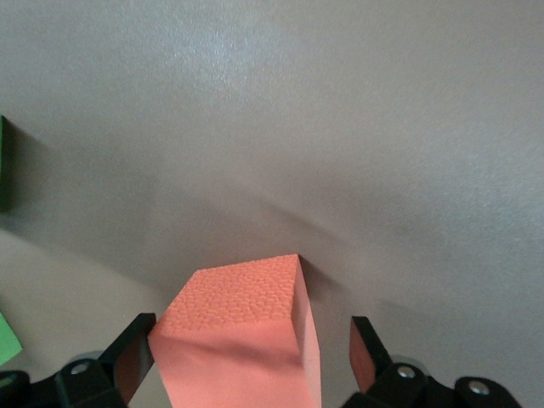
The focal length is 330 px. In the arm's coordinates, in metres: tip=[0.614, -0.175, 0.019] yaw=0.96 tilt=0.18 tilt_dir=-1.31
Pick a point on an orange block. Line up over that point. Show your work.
Orange block: at (242, 336)
Spot straight below the gripper: (253, 332)
Gap right in the picture ≈ 0.001 m
Gap up in the picture ≈ 0.021 m
Picture right, in the arm's axes = (cos(yaw), sin(yaw)) = (cos(0.96), sin(0.96)) = (0.574, 0.819)
Picture up, in the arm's axes = (-sin(yaw), cos(yaw)) = (-0.819, 0.574)
Move = gap right × picture right + gap up × picture up = 0.001 × (0.574, 0.819) + 0.021 × (-0.819, 0.574) = (-0.017, 0.013) m
Goal = tip + move = (0.614, -0.175) + (-0.017, 0.013) = (0.597, -0.162) m
Length of the move = √((-0.017)² + 0.013²) = 0.021 m
Lined up already (within 0.02 m)? 0.021 ≥ 0.02, so no
